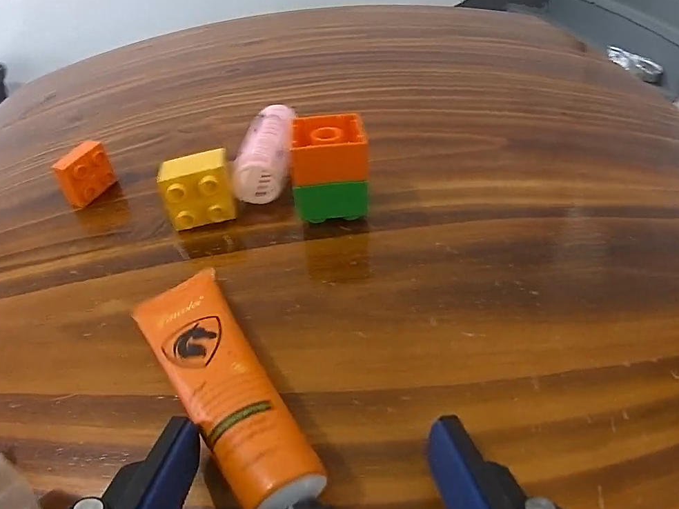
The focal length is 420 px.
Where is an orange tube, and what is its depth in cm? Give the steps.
Location: (228, 389)
Endpoints: (201, 434), (277, 390)
Size in pixels = √((277 − 201)² + (434 − 390)²) = 88 px
Physical size ≈ 2.6 cm
Distance = focal length × physical size ÷ size in pixels = 420 × 2.6 ÷ 88 = 12.4 cm
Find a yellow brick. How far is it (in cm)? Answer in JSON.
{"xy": [197, 189], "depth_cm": 18.5}
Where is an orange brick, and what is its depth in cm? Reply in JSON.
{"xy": [85, 173], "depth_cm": 22.2}
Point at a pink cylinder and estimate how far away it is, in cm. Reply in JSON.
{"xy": [263, 165], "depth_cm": 18.8}
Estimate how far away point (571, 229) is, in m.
0.18
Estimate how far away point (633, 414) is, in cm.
11.6
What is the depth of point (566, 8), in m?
1.19
